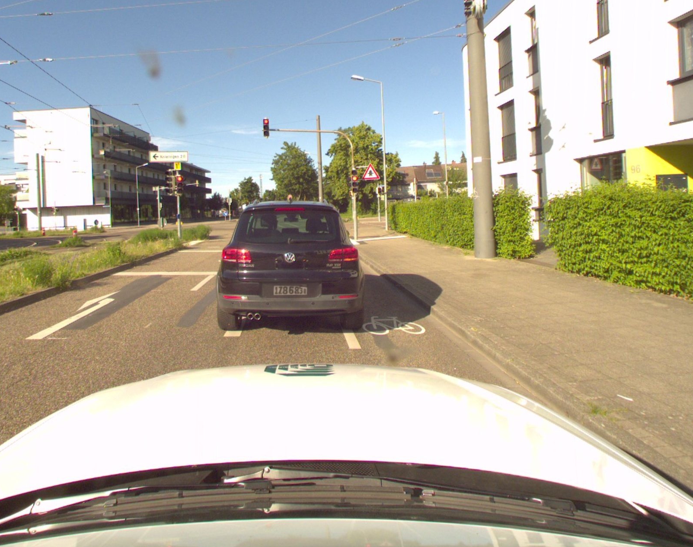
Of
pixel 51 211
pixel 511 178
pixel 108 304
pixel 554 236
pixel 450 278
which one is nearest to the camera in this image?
pixel 108 304

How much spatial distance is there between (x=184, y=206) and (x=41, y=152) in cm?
2469

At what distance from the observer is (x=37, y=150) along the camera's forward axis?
5006 centimetres

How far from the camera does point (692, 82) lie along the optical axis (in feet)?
31.7

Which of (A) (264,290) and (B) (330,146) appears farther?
(B) (330,146)

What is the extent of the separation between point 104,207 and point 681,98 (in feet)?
191

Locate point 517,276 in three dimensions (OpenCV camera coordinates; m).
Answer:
(3.09, -0.01, 8.40)

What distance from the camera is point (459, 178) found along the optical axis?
206 ft

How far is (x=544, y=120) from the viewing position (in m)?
14.7

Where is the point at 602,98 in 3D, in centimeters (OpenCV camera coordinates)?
(719, -499, 1236)

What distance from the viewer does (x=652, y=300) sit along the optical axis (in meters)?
6.34

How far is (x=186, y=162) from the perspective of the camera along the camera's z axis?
18306 millimetres

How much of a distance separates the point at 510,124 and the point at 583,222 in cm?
1089

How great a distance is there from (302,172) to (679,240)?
61.6m

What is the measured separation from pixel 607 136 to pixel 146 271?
1311cm

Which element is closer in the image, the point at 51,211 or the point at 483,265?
the point at 483,265

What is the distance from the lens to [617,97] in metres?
11.6

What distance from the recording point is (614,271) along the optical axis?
780 cm

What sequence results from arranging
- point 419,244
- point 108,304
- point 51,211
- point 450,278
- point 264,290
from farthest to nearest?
point 51,211 > point 419,244 > point 450,278 > point 108,304 > point 264,290

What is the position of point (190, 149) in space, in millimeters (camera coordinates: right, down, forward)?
(-7393, -5699, 18246)

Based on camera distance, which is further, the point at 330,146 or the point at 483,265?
the point at 330,146

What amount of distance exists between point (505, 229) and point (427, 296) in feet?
16.7

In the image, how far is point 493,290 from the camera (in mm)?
7269
